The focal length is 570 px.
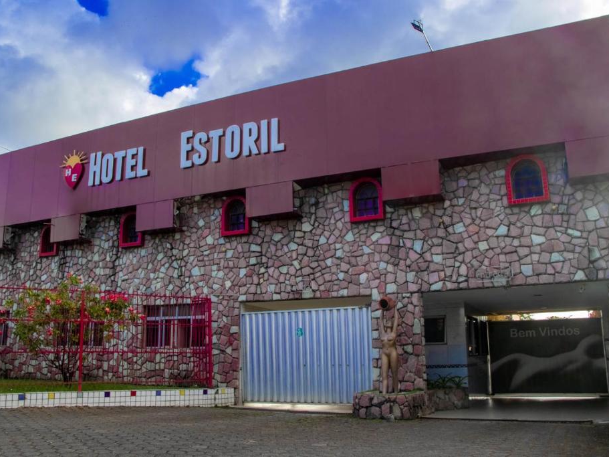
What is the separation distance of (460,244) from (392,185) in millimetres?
1774

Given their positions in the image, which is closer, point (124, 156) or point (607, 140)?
point (607, 140)

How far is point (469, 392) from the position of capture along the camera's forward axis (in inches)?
644

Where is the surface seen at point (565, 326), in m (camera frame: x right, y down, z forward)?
(8.46, 3.16, 18.54)

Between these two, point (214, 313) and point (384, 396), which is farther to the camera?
point (214, 313)

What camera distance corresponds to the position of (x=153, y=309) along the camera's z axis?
14.2 metres

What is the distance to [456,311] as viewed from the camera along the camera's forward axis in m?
14.5

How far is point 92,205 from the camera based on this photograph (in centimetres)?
1503

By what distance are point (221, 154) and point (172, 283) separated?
11.1ft

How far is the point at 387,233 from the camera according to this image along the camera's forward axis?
38.9 feet

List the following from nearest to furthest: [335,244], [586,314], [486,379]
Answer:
[335,244] → [486,379] → [586,314]

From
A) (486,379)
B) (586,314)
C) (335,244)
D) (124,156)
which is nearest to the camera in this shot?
(335,244)

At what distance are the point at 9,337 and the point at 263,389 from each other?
7561 mm

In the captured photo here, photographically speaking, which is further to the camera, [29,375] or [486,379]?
[486,379]

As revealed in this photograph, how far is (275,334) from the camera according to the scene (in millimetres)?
12711

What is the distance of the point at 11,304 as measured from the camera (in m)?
12.5

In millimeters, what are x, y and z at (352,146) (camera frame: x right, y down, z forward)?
(1015, -1735, 12023)

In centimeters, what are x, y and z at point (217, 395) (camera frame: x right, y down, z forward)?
(-188, 362, 1230)

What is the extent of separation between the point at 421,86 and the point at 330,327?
535cm

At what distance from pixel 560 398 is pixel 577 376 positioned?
2291 mm

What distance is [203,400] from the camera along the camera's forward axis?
12.1 m

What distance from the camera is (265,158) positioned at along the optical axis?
42.5 feet

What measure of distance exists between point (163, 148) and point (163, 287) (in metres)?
3.48
